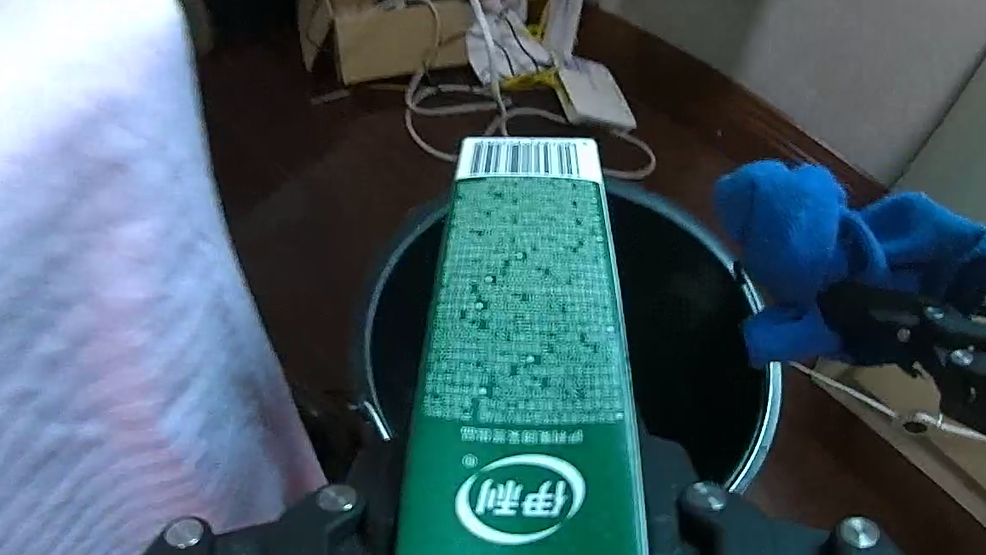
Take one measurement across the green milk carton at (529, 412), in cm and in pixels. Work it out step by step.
True size ≈ 3.7 cm
Edge pixels: (413, 412), (634, 412)
Size in the image = 634 − 413 = 221 px
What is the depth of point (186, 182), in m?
0.107
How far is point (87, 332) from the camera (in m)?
0.095
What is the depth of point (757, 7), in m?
0.656
